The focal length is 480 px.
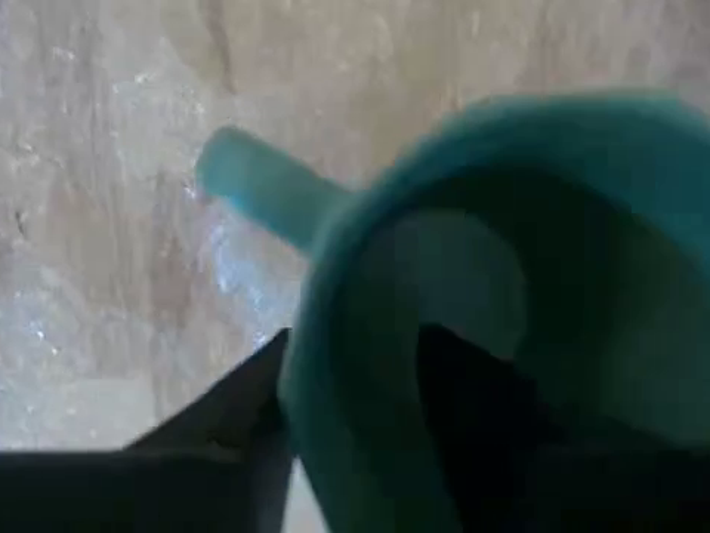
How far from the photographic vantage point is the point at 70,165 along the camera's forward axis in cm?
16.7

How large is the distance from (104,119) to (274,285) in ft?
0.28

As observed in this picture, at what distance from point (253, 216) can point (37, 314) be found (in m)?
0.09

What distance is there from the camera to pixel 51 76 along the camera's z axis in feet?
0.53

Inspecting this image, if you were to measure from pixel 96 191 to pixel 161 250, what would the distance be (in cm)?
3.2

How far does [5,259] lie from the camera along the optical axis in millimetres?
171

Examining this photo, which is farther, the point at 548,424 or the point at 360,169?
the point at 360,169

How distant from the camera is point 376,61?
0.17m

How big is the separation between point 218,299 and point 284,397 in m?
0.11

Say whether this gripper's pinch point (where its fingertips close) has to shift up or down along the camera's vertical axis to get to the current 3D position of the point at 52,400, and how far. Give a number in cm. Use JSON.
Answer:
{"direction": "down", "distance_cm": 3.4}

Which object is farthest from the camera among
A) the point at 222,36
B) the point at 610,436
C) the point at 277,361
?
the point at 222,36

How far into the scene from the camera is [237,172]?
16.7 centimetres

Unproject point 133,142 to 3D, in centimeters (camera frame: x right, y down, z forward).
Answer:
(-7.9, -4.4, 16.7)

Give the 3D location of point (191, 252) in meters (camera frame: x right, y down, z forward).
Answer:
(-0.060, -0.005, 0.174)

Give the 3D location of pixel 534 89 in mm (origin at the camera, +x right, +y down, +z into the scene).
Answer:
(62, -62, 172)

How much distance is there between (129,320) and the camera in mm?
176

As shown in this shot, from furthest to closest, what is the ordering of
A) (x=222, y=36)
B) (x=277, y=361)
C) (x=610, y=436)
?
(x=222, y=36) > (x=277, y=361) > (x=610, y=436)

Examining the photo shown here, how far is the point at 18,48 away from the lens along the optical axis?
0.16 m

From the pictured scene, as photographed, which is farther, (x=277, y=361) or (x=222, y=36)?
(x=222, y=36)

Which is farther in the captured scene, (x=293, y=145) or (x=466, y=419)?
(x=293, y=145)

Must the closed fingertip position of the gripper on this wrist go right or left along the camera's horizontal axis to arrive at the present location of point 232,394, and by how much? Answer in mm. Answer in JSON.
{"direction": "left", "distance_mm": 21}

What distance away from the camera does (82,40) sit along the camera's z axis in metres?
0.16

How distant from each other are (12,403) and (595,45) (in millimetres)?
254

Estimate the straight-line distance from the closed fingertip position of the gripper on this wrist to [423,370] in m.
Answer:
0.01

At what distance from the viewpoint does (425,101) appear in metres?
0.17

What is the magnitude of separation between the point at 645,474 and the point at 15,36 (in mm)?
211

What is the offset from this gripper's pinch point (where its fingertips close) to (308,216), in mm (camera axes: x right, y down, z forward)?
(-20, -36, 56)
